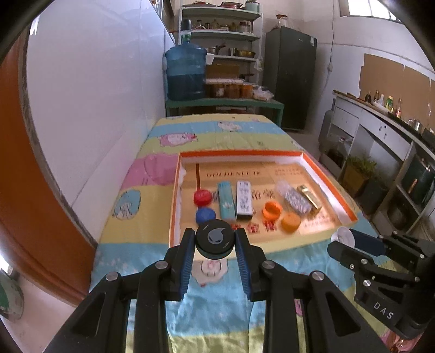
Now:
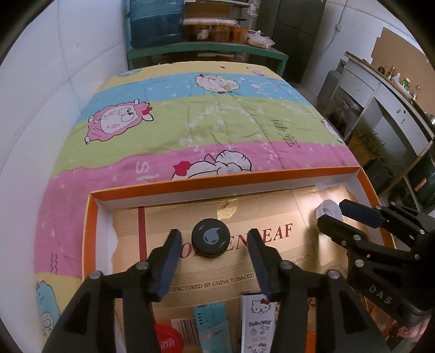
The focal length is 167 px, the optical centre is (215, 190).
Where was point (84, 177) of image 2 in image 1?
[164, 156]
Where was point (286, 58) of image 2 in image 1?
[282, 106]
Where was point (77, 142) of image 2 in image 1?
[154, 146]
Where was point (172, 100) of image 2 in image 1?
[206, 133]
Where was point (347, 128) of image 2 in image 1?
[343, 159]
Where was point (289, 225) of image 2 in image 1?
[258, 172]
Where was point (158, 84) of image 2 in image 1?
[196, 125]
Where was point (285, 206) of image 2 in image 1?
[257, 166]
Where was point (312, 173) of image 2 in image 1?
[269, 153]
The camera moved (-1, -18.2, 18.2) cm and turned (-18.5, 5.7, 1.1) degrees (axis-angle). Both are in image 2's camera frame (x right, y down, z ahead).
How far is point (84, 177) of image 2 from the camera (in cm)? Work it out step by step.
Same point in image 1: (164, 156)
Lens distortion: too large to triangulate
Depth by eye: about 14.9 cm
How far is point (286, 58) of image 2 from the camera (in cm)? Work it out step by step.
Same point in image 1: (282, 106)
Lens distortion: too large to triangulate
Depth by eye: about 62.1 cm
